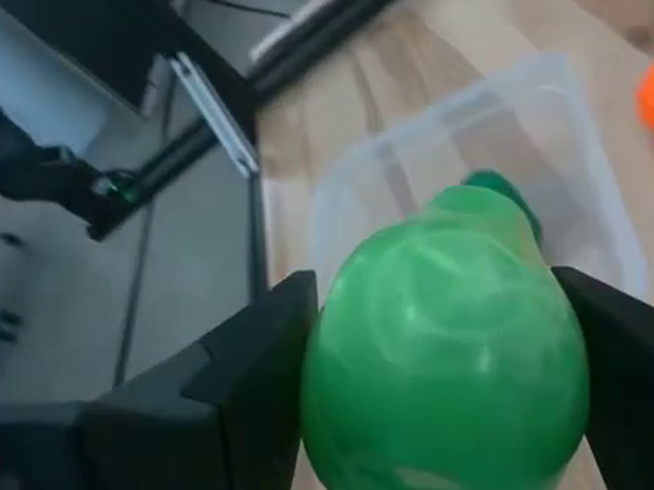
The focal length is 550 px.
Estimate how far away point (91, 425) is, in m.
0.038
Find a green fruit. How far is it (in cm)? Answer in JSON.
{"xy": [442, 355], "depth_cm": 7.2}
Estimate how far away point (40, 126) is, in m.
3.685
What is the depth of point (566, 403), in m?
0.074
